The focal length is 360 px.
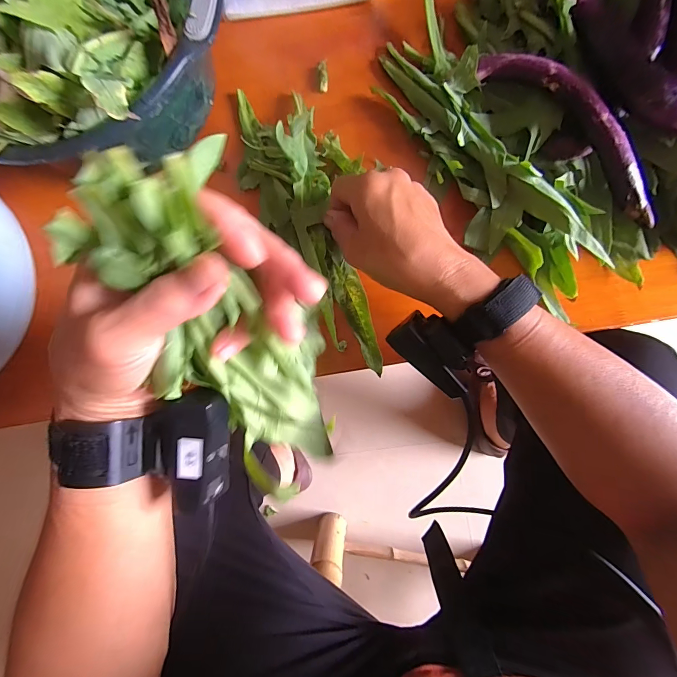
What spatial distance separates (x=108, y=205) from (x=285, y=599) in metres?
0.33

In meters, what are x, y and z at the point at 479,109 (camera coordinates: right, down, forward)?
(0.134, -0.218, 0.339)

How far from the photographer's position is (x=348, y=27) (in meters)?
0.37

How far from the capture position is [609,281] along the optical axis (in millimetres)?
324

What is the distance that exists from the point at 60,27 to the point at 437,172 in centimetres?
31.3

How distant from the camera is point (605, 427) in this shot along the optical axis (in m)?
0.22

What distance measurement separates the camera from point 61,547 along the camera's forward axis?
7.82 inches

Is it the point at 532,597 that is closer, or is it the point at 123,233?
the point at 123,233

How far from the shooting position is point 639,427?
213mm

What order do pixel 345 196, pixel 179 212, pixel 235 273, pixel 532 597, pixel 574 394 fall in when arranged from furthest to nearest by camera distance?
pixel 532 597 → pixel 345 196 → pixel 574 394 → pixel 235 273 → pixel 179 212

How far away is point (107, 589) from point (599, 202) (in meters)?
0.47

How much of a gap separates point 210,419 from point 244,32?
41.6cm

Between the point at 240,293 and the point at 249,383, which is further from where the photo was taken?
the point at 249,383

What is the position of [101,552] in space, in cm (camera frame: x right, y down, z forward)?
(-13.5, 12.2, 20.3)

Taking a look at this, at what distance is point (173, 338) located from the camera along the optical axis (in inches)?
6.96

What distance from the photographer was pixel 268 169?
1.131 ft

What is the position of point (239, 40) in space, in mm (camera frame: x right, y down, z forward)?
(-106, -318, 379)

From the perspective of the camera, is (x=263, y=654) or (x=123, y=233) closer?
(x=123, y=233)

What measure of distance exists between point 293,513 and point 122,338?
695 mm

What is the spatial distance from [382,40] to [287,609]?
553 millimetres

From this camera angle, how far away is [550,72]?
0.30 metres

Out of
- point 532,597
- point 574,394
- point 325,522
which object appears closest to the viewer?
point 574,394

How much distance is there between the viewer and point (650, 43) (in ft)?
0.94
